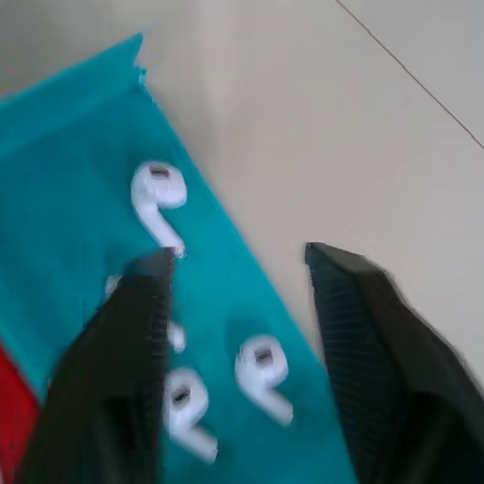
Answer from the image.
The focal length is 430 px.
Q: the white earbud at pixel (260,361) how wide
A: The width of the white earbud at pixel (260,361) is 18 millimeters.
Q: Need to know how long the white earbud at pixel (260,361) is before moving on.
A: The longest side of the white earbud at pixel (260,361) is approximately 29 millimeters.
